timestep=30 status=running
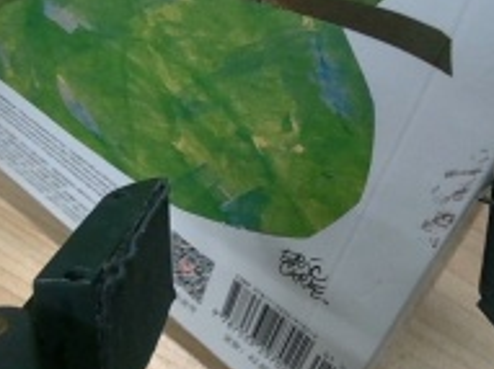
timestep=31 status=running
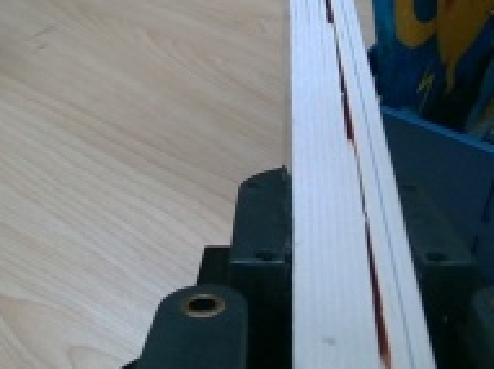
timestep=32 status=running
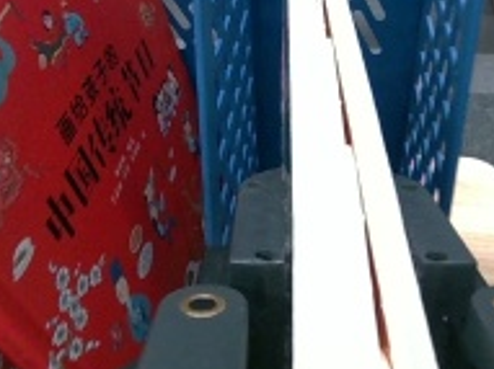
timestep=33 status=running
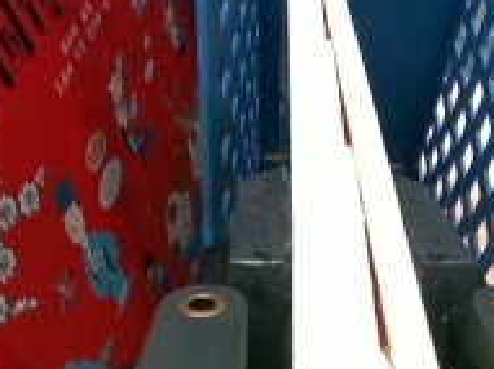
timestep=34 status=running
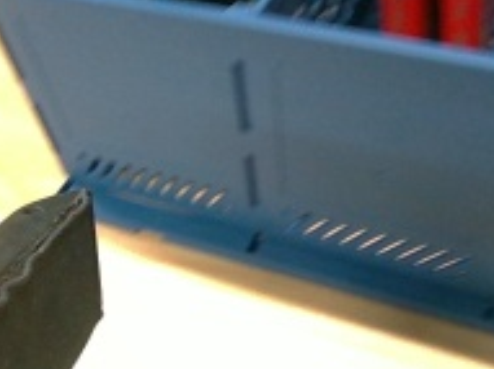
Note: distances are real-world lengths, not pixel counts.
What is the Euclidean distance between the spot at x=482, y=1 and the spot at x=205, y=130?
roughly 4.3in
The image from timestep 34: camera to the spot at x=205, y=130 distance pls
roughly 6.8in
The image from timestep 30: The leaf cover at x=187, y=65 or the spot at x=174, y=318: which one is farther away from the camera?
the spot at x=174, y=318
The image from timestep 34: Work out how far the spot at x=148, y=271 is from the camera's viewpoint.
roughly 8.2in
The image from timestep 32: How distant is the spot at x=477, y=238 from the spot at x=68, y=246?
roughly 10.9in
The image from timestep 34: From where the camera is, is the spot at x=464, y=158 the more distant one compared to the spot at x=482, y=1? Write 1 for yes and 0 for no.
0
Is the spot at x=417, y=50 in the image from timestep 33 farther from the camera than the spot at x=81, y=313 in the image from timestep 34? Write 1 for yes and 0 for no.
1
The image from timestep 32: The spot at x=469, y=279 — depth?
roughly 3.1in
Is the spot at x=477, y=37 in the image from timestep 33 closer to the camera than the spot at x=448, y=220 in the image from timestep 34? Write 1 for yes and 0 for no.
0
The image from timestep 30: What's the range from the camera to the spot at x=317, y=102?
roughly 3.5in
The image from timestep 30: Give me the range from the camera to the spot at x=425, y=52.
roughly 3.1in
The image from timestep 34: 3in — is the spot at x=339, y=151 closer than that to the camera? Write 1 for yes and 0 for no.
0
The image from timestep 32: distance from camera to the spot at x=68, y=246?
roughly 7.4in
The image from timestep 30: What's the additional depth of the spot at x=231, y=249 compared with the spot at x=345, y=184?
roughly 0.9in
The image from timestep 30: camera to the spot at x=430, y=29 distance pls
roughly 3.0in
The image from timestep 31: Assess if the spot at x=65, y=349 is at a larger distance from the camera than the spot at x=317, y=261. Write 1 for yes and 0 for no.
1
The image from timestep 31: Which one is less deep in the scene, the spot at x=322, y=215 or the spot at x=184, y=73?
the spot at x=322, y=215
